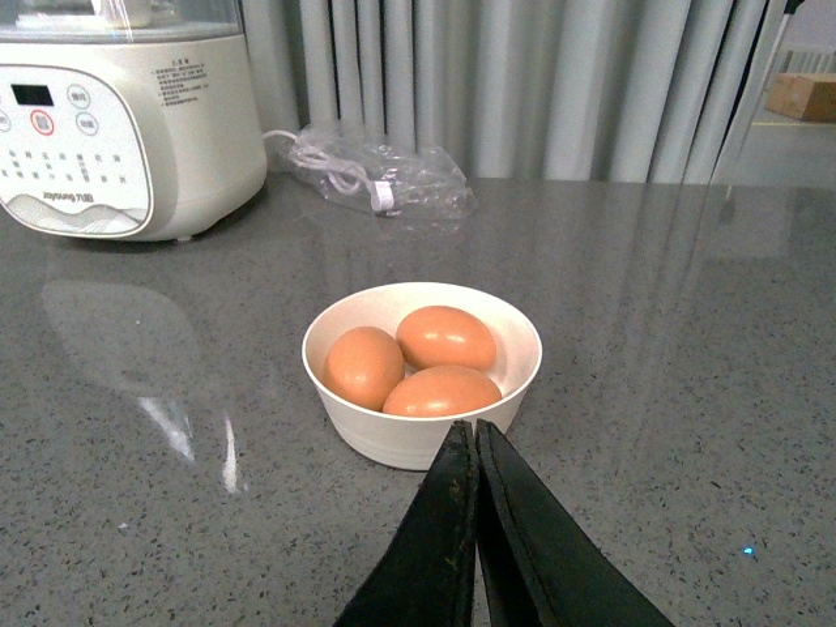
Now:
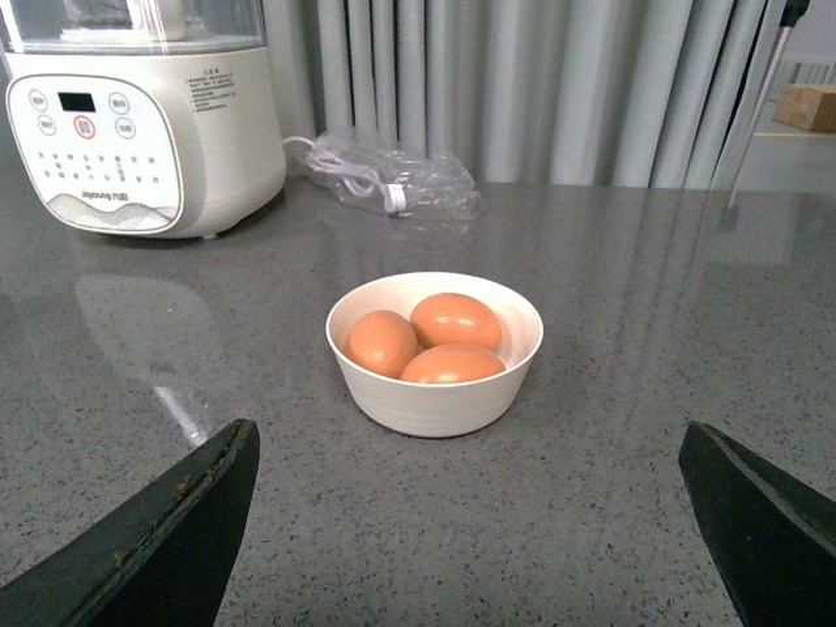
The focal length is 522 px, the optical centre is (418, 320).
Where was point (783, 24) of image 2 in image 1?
[784, 13]
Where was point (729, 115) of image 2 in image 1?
[730, 109]
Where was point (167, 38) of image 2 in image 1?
[132, 25]
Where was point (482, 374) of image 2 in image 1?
[475, 404]
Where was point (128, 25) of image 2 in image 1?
[89, 10]
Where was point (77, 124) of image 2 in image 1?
[34, 119]
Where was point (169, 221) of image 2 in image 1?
[138, 224]
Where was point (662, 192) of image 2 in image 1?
[661, 188]
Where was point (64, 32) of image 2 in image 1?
[20, 17]
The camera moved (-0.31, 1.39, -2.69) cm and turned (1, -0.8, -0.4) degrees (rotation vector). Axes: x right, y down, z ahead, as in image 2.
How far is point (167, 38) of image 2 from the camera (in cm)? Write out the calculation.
Same point in image 1: (132, 25)
Lens distortion: small
Without the rotation = (132, 25) rotated by (-1, 0.8, 0.4) degrees = (146, 37)
Shift in x = 146 - 167 = -21 px
Pixels from centre = 146 - 418 = -272 px
Depth = (focal length · move right - pixels from centre · move ahead) / shift = (522 · (-0.31) - (-272) · (-2.69)) / (-21) = (-161.82 - 731.68) / (-21) = -893.5 / (-21) = 42.5 cm
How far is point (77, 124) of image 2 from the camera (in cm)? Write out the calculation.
Same point in image 1: (34, 119)
Lens distortion: small
Without the rotation = (34, 119) rotated by (-1, 0.8, 0.4) degrees = (49, 129)
Shift in x = 49 - 77 = -28 px
Pixels from centre = 49 - 418 = -369 px
Depth = (focal length · move right - pixels from centre · move ahead) / shift = (522 · (-0.31) - (-369) · (-2.69)) / (-28) = (-161.82 - 992.61) / (-28) = -1154.43 / (-28) = 41.2 cm
